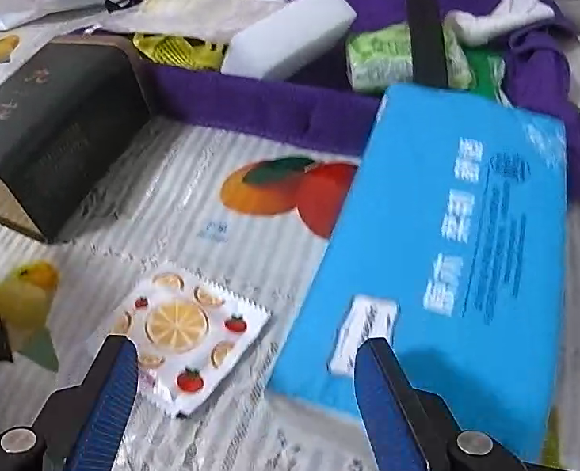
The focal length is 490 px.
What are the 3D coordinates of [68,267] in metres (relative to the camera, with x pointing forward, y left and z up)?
(0.243, 0.119, -0.018)

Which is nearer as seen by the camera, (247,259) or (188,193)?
(247,259)

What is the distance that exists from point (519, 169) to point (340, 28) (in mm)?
156

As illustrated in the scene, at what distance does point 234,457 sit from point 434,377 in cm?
8.9

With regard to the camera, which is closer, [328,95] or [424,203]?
[424,203]

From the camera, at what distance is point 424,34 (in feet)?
0.89

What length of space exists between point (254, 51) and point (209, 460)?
21.1cm

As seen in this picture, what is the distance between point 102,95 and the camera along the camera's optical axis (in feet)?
0.85

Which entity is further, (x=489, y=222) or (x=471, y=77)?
(x=471, y=77)

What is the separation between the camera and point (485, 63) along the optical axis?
11.73 inches

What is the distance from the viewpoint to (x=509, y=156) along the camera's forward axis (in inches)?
7.04

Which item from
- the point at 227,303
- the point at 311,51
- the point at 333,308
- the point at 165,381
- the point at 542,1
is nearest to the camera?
the point at 333,308

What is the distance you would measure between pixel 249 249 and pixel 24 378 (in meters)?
0.13

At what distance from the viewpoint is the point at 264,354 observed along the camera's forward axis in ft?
0.67

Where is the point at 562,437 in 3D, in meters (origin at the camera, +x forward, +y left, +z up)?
(0.164, -0.112, -0.082)

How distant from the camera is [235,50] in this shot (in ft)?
0.87

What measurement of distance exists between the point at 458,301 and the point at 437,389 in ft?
0.10

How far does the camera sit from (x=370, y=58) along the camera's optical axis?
27.5 cm

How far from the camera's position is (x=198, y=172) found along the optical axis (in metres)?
0.28

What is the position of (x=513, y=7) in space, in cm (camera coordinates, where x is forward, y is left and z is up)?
(30.8, -17.0, 16.7)

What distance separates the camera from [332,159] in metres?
0.27

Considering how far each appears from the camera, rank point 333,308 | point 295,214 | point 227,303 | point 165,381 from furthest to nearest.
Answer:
1. point 295,214
2. point 227,303
3. point 165,381
4. point 333,308

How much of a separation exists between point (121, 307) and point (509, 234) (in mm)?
174
